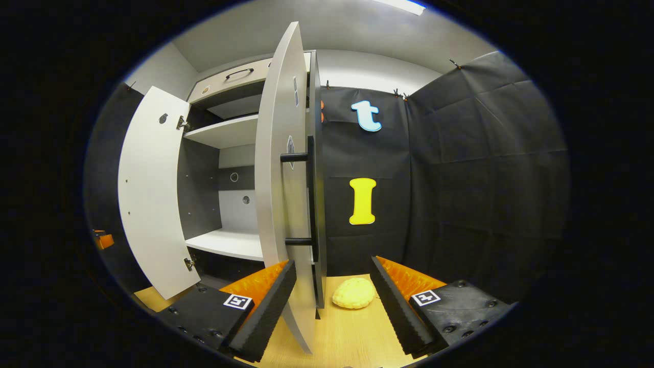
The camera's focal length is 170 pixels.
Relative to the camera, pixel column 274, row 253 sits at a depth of 131 mm.
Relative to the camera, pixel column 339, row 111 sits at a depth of 941 mm.
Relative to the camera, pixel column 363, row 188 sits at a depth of 944 mm.
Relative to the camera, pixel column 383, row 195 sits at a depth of 947 mm.
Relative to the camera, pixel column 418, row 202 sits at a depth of 892 mm.
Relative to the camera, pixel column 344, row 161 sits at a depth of 939 mm.
